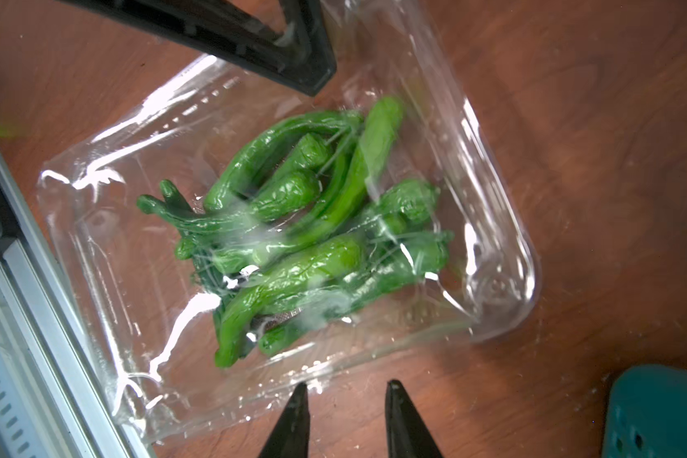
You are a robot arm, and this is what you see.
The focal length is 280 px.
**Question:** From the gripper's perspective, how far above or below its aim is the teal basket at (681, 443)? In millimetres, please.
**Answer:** Down 7 millimetres

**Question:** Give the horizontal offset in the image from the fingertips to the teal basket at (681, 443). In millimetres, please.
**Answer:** Right 105 millimetres

